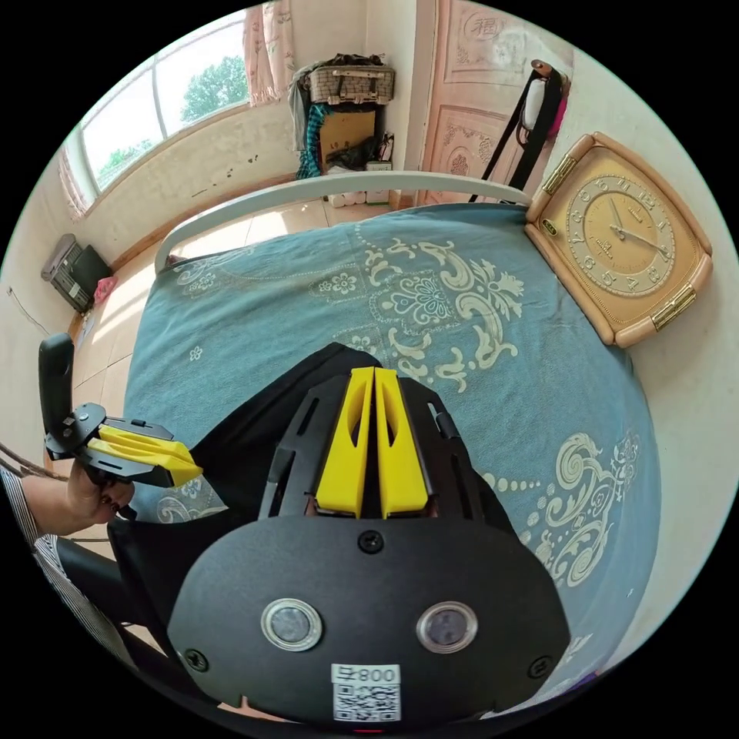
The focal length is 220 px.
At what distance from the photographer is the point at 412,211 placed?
36.8cm

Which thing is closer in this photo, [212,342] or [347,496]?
[347,496]

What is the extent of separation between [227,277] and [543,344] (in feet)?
1.754

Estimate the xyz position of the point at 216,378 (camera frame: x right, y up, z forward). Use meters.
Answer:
(-0.200, -0.001, 0.237)

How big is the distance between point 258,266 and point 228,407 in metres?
0.243

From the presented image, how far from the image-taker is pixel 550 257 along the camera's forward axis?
13.46 inches

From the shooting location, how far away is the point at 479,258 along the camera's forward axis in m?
0.335

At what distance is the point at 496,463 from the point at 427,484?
8.31 inches

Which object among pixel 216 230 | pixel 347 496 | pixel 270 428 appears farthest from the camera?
pixel 216 230

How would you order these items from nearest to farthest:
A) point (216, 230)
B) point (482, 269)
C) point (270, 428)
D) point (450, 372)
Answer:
1. point (270, 428)
2. point (450, 372)
3. point (482, 269)
4. point (216, 230)

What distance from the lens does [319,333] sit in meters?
0.269

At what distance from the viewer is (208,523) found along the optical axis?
164mm

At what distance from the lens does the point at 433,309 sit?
28.9cm

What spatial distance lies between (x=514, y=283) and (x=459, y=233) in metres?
0.152

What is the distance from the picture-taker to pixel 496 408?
0.785 ft

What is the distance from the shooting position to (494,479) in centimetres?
21.0

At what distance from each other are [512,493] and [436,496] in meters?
0.220

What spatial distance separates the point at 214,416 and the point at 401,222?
1.487 feet

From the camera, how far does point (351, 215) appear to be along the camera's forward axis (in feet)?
4.724

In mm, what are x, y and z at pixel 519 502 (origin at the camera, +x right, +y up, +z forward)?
(174, -146, 191)

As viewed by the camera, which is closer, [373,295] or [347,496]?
[347,496]

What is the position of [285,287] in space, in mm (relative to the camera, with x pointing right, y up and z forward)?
(-130, 135, 294)

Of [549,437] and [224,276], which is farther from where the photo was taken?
[224,276]
